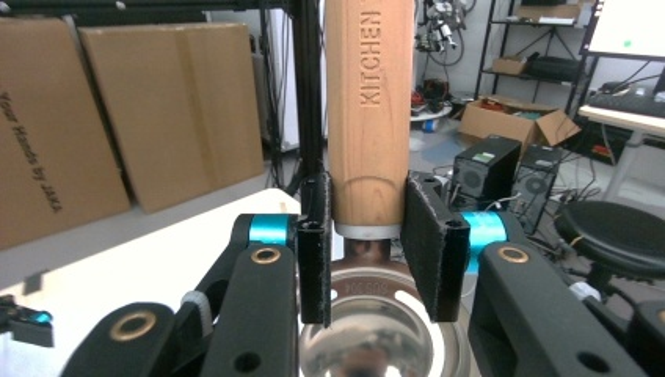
Give me the range from the camera to the point at <46, 264>. In cm, please. Round it.
Answer: Roughly 149 cm.
How far from the camera would you say the handle is (cm)? Round it.
Answer: Roughly 10 cm.
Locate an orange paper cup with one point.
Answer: I don't see any orange paper cup in this image.
